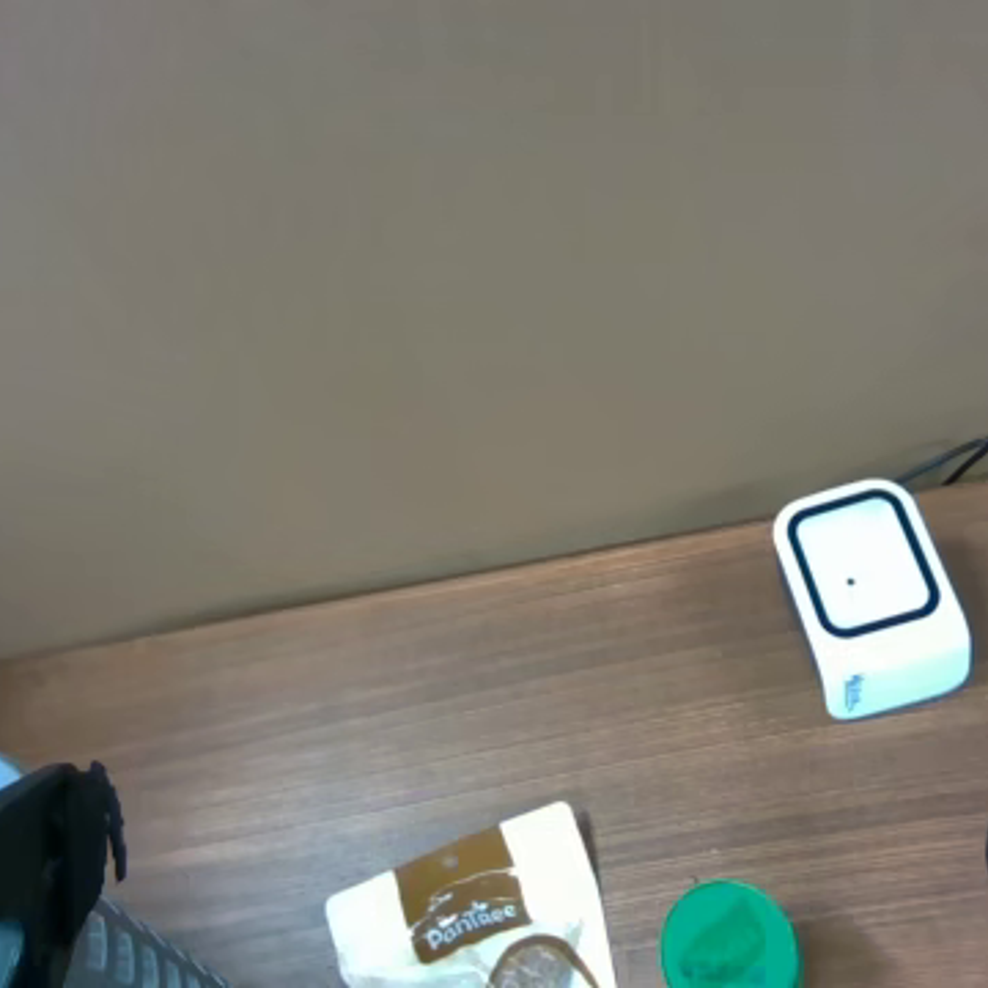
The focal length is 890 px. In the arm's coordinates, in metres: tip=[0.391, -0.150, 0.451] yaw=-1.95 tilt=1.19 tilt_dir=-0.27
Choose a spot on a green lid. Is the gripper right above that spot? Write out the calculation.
Green lid: at (725, 928)
Spot straight below the gripper: below the picture
Gap right in the picture ≈ -0.008 m
Gap up in the picture ≈ 0.087 m
Picture right, in the arm's axes = (cos(yaw), sin(yaw)) = (cos(-1.95), sin(-1.95)) = (-0.370, -0.929)
Picture up, in the arm's axes = (-sin(yaw), cos(yaw)) = (0.929, -0.370)
Move = gap right * picture right + gap up * picture up = -0.008 * (-0.370, -0.929) + 0.087 * (0.929, -0.370) = (0.084, -0.025) m
Target = tip + move = (0.391, -0.150) + (0.084, -0.025) = (0.475, -0.175) m
Length of the move = sqrt(0.084^2 + (-0.025)^2) = 0.088 m
Lined up (within 0.02 m)? 0.088 >= 0.02, so no
